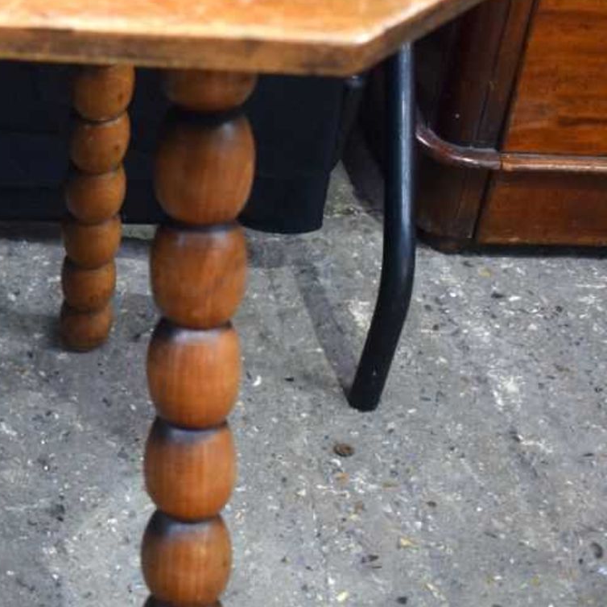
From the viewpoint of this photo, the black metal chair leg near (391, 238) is 182cm away.
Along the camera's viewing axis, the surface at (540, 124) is 202cm out.
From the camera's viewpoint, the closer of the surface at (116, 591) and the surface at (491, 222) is the surface at (116, 591).
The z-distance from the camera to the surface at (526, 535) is 176cm.
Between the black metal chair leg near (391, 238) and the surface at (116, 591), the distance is 36cm.
